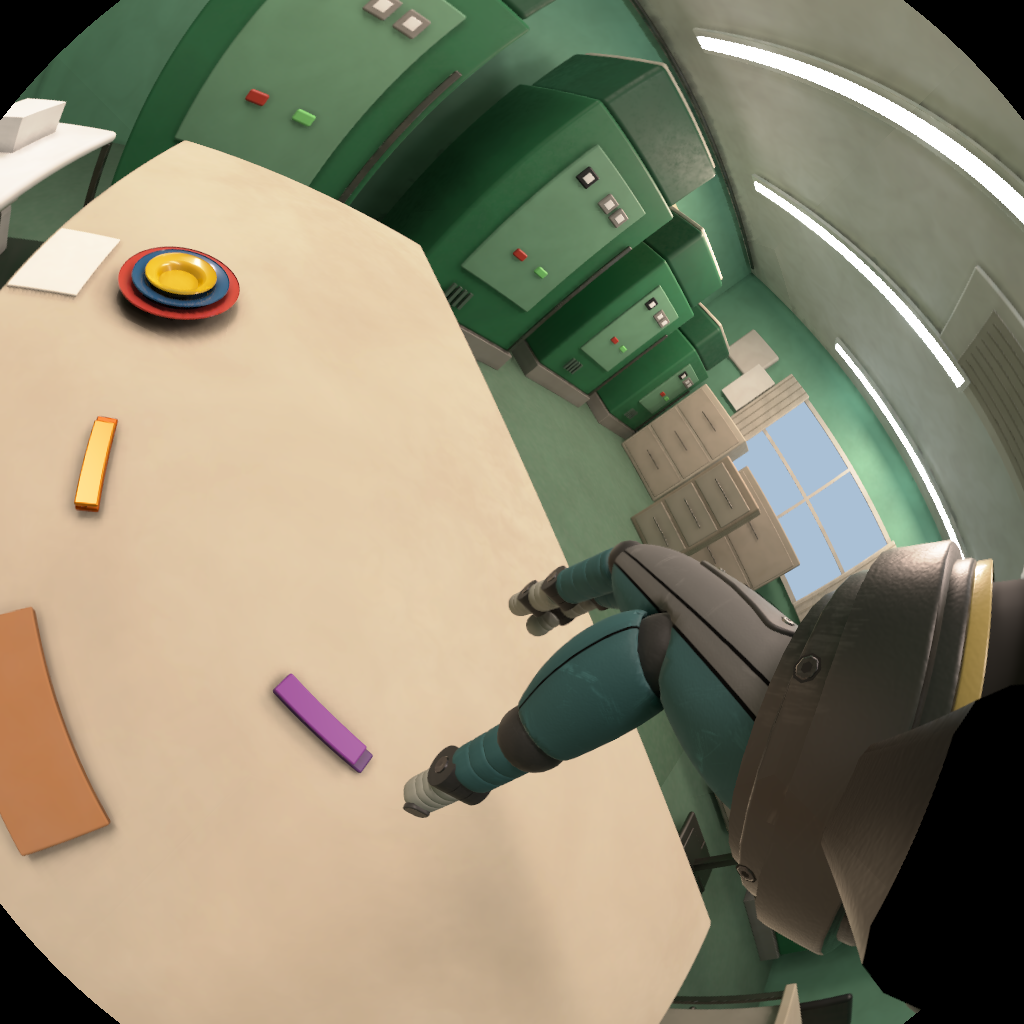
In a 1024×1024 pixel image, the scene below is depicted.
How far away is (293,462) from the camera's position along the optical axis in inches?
13.30

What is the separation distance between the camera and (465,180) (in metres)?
1.801

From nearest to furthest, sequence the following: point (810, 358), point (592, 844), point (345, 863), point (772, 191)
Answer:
point (345, 863) → point (592, 844) → point (772, 191) → point (810, 358)

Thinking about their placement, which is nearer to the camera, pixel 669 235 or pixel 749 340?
pixel 669 235

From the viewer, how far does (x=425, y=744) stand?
11.26 inches

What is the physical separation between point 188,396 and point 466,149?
2.912m

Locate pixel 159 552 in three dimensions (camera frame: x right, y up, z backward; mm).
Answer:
(-258, -30, -200)

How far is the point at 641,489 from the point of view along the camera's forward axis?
4.505m

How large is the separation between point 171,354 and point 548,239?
2.456 meters

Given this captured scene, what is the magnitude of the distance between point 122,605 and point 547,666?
28.3 centimetres

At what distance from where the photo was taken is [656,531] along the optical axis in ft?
11.008

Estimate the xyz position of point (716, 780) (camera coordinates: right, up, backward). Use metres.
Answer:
(0.033, -0.044, -0.046)

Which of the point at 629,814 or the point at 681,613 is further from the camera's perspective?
the point at 629,814

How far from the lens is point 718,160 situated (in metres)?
2.626

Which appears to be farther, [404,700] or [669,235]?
[669,235]

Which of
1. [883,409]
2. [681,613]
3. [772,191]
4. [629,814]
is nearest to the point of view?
[681,613]

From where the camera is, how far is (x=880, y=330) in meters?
2.345

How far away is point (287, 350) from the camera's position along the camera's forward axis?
0.399 metres

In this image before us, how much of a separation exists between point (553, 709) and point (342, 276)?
0.773m

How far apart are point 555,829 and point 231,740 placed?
327 millimetres

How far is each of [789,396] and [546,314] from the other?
12.908ft

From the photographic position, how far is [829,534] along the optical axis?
3.922 m

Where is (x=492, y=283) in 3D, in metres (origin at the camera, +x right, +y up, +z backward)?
(-0.128, 1.506, -2.256)
